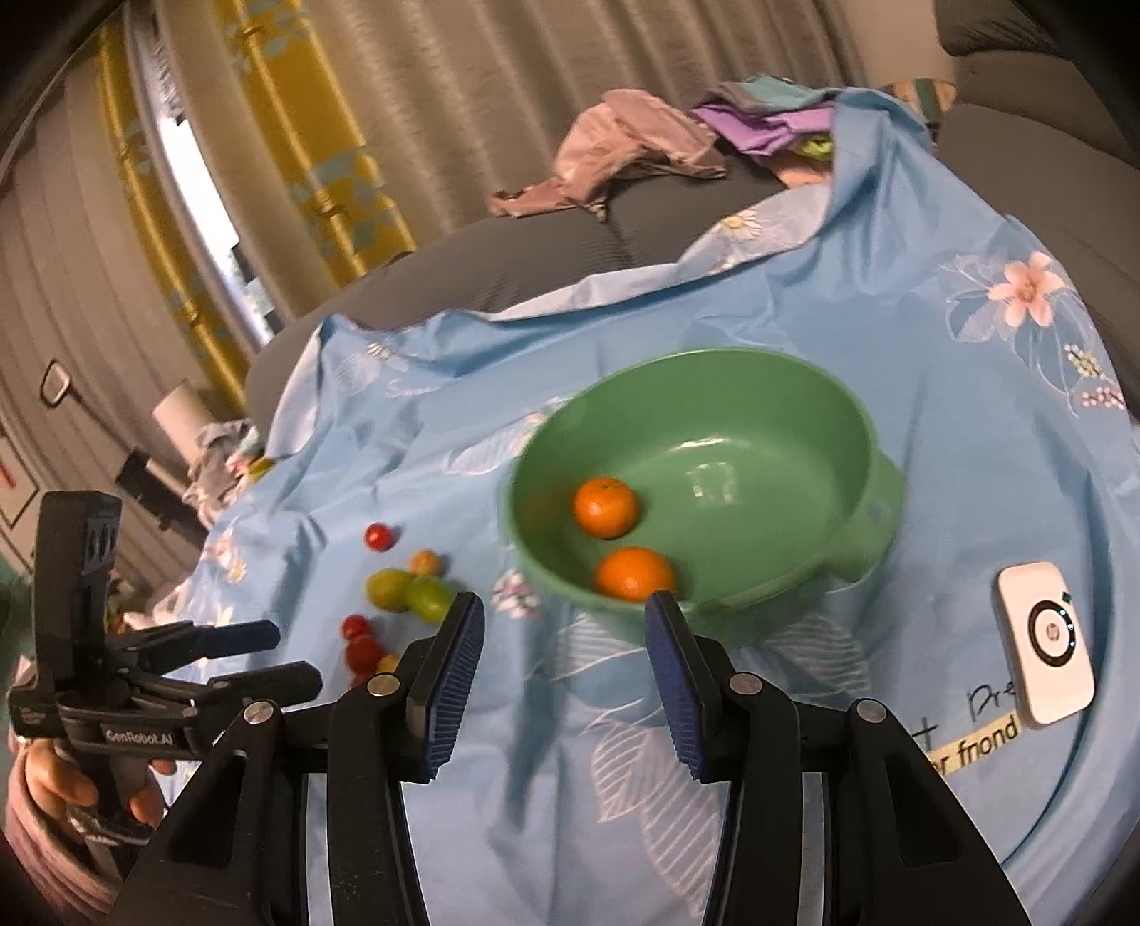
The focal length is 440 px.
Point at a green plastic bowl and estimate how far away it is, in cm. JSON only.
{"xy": [769, 493], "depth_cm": 26.5}
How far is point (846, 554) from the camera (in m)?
0.14
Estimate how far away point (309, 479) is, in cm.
55.5
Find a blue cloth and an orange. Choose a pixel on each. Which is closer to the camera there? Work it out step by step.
Blue cloth: at (563, 811), depth ≈ 16.5 cm
Orange: at (607, 509), depth ≈ 27.8 cm
Compare the depths: 16.5 < 27.8
Answer: blue cloth
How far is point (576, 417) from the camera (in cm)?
29.8
